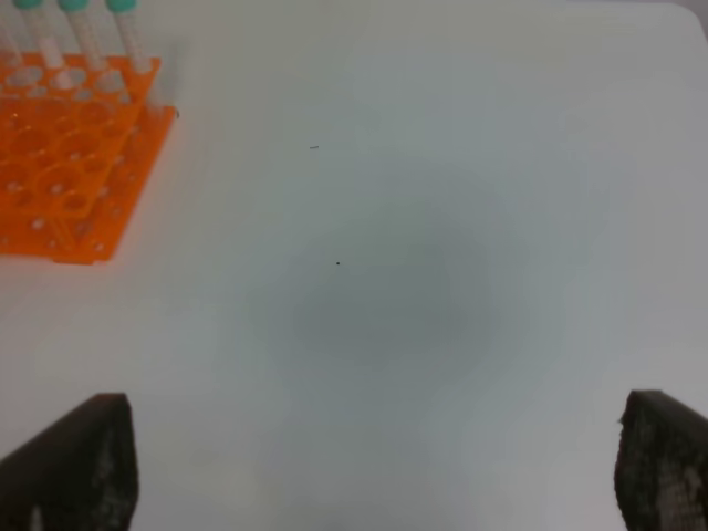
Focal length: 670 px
Point x=410, y=75 closer than point x=607, y=339?
A) Yes
B) No
B
Of point x=405, y=285 and point x=386, y=475, which sits deeper in the scene?
A) point x=386, y=475
B) point x=405, y=285
B
Estimate the real-world distance between point x=254, y=357 and point x=405, y=285.
A) 0.059 m
B) 0.109 m
B
Work out how far point x=254, y=357 is from the camera's viewpoint.
A) 0.415 m
B) 0.775 m
A
